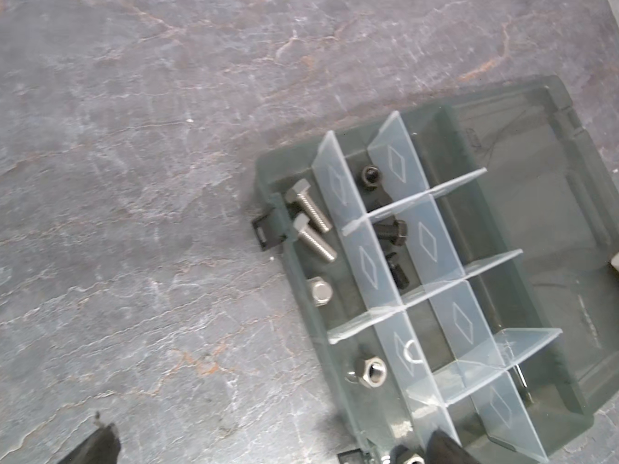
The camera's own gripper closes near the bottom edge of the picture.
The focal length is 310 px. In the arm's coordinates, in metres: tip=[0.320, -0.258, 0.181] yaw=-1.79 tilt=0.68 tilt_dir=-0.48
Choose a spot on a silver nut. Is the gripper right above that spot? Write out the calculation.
Silver nut: pixel (372, 368)
Going straight down, the gripper lands at: (227, 372)
Offset right in the picture ≈ 0.126 m
Offset up in the picture ≈ 0.001 m
Picture right, in the arm's axes = (cos(yaw), sin(yaw)) = (cos(-1.79), sin(-1.79)) = (-0.217, -0.976)
Picture up, in the arm's axes = (-sin(yaw), cos(yaw)) = (0.976, -0.217)
Move = offset right × picture right + offset up × picture up = 0.126 × (-0.217, -0.976) + 0.001 × (0.976, -0.217) = (-0.026, -0.123) m
New position = tip + move = (0.320, -0.258) + (-0.026, -0.123) = (0.294, -0.381) m
Length of the move = √((-0.026)² + (-0.123)²) = 0.126 m
Lined up (within 0.02 m)? 0.126 ≥ 0.02, so no
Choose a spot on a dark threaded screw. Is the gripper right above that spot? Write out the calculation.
Dark threaded screw: pixel (394, 233)
Going straight down, the gripper lands at: (227, 372)
Offset right in the picture ≈ 0.146 m
Offset up in the picture ≈ 0.112 m
Picture right, in the arm's axes = (cos(yaw), sin(yaw)) = (cos(-1.79), sin(-1.79)) = (-0.217, -0.976)
Picture up, in the arm's axes = (-sin(yaw), cos(yaw)) = (0.976, -0.217)
Move = offset right × picture right + offset up × picture up = 0.146 × (-0.217, -0.976) + 0.112 × (0.976, -0.217) = (0.078, -0.167) m
New position = tip + move = (0.320, -0.258) + (0.078, -0.167) = (0.398, -0.425) m
Length of the move = √(0.078² + (-0.167)²) = 0.184 m
Lined up (within 0.02 m)? 0.184 ≥ 0.02, so no
